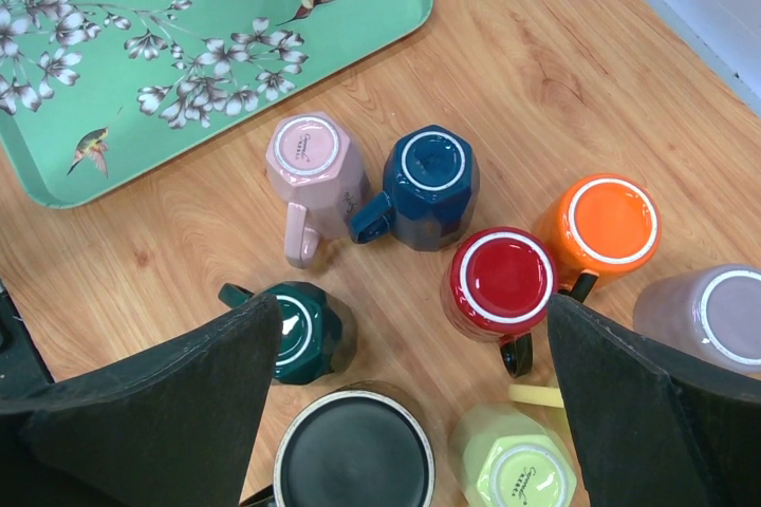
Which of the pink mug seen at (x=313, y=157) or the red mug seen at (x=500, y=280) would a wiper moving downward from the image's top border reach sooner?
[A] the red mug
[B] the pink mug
[B] the pink mug
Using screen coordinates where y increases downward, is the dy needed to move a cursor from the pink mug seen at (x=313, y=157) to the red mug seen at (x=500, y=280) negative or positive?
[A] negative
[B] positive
[B] positive
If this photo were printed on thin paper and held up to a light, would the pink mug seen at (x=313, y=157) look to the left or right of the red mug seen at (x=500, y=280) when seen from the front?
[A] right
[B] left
[B] left
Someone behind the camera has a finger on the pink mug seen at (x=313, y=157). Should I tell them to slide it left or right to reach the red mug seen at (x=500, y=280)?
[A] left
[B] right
[B] right
